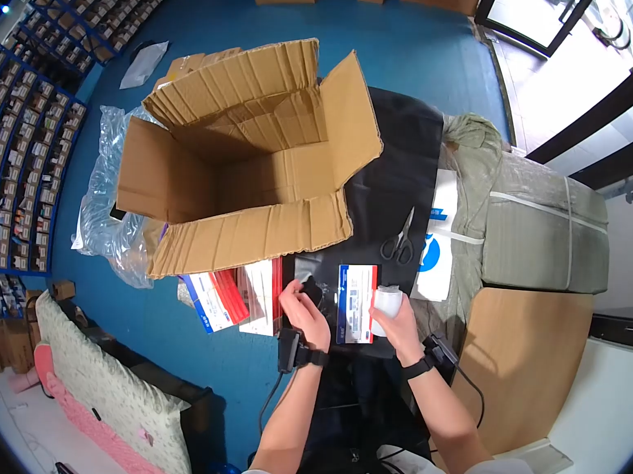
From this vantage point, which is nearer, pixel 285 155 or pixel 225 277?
pixel 225 277

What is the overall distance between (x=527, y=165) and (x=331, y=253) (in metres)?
0.568

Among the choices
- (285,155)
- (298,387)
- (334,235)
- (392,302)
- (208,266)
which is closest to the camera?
(334,235)

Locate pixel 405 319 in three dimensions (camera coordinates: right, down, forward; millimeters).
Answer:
(153, 145, 404)

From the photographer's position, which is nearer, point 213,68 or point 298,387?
point 213,68

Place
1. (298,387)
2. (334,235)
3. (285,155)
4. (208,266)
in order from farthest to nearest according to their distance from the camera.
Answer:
(285,155), (298,387), (208,266), (334,235)

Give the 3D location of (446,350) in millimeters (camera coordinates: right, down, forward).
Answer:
(219, 196, 355)

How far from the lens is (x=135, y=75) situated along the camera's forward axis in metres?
1.408

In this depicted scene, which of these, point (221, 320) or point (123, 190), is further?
point (221, 320)

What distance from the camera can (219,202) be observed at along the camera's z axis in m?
0.473

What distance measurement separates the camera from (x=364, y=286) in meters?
0.464

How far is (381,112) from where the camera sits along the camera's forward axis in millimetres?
488

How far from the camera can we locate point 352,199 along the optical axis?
49.5cm

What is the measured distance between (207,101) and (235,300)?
33.3cm

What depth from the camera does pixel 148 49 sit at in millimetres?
1368

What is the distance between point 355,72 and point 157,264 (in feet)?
1.141

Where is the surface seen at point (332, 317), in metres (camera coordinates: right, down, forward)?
(0.030, 0.154, 0.463)

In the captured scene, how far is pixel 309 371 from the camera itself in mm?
372

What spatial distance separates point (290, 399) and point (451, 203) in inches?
19.32

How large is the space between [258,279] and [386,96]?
0.488 metres

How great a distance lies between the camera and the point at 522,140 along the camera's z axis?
1.104 metres

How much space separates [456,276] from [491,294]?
9.2 cm

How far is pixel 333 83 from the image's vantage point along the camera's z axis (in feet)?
0.924
